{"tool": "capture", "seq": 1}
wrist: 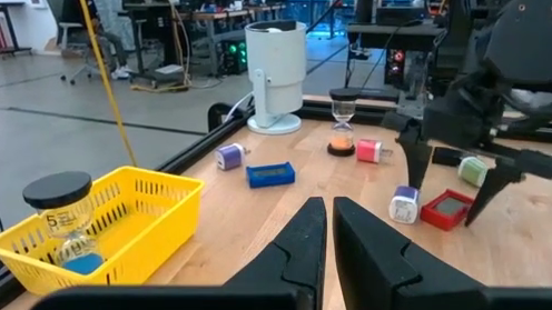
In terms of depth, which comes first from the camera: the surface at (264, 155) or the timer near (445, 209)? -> The timer near (445, 209).
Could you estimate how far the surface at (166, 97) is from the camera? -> 382.9 centimetres.
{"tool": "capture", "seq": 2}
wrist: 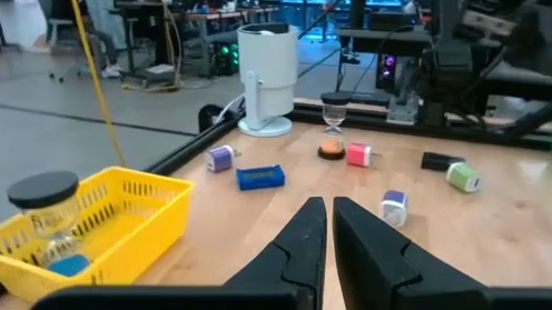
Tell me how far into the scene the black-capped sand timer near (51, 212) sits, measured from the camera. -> That's 28.3 centimetres.
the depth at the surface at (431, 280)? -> Roughly 5.9 centimetres.
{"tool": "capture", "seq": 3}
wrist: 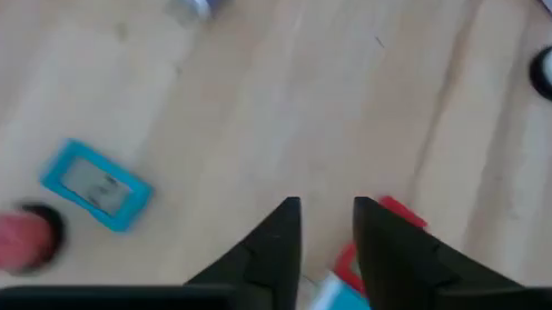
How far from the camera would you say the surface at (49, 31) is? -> The camera is 26.7 centimetres from the surface at (49, 31).
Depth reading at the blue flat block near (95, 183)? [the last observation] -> Its depth is about 23.7 centimetres.
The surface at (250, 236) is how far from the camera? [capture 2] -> Somewhere near 39.0 centimetres.
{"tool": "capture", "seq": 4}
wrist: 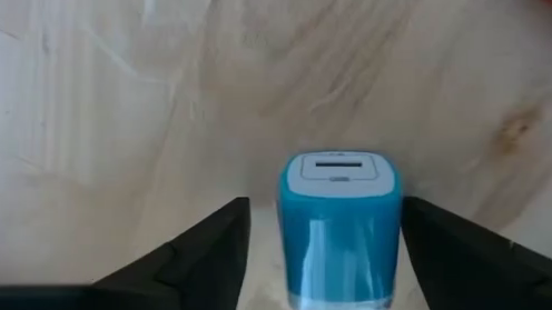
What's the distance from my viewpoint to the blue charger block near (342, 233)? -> Approximately 8.2 centimetres.
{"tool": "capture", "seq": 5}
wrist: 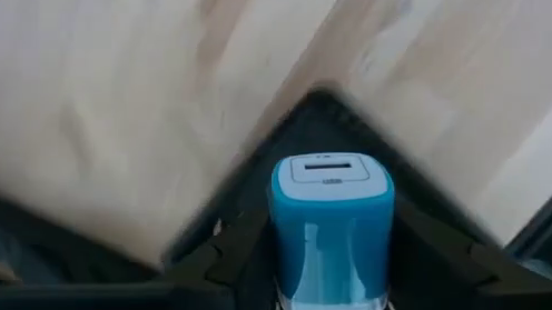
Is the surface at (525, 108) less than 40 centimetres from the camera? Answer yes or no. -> yes
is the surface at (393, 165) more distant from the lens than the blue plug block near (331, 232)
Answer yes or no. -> yes
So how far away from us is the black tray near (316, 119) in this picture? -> Looks like 19.6 centimetres.
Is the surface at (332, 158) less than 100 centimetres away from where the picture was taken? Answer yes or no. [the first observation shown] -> yes
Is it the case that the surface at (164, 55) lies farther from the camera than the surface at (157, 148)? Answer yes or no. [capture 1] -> yes
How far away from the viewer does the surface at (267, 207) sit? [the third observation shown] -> Its depth is about 24.9 centimetres.
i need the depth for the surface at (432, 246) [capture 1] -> I'd say 36.2 centimetres.
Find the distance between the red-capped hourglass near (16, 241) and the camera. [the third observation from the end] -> It's about 21.5 centimetres away.
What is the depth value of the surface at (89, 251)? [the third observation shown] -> The surface at (89, 251) sits about 24.1 centimetres away.
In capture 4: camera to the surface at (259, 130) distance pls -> Roughly 9.9 centimetres.
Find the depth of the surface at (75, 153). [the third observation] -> 24.1 centimetres from the camera.
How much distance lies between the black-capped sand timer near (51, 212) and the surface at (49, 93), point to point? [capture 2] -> Roughly 422.6 centimetres.
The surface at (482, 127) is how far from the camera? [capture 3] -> 26.2 centimetres.
